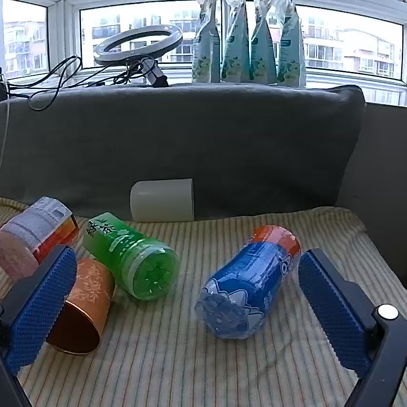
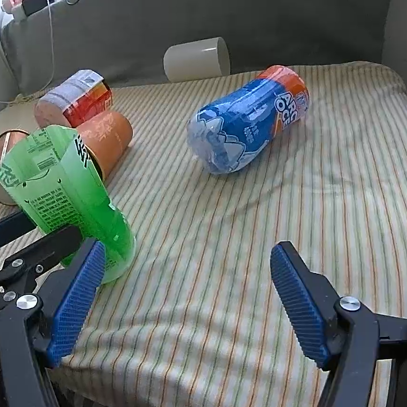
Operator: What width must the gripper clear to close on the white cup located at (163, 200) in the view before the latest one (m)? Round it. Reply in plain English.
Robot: Around 0.06 metres across.
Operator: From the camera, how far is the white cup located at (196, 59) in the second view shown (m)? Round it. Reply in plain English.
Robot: Looks like 0.43 metres.
